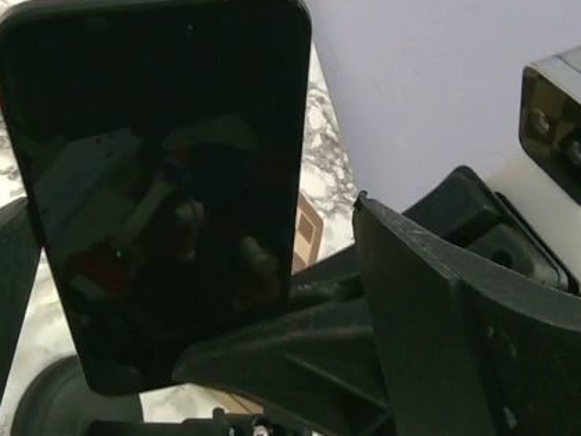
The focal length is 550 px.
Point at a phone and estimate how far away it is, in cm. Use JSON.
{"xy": [151, 102], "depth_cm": 12.7}
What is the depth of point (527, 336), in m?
0.066
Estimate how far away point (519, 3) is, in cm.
79.7
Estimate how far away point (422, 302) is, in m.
0.100
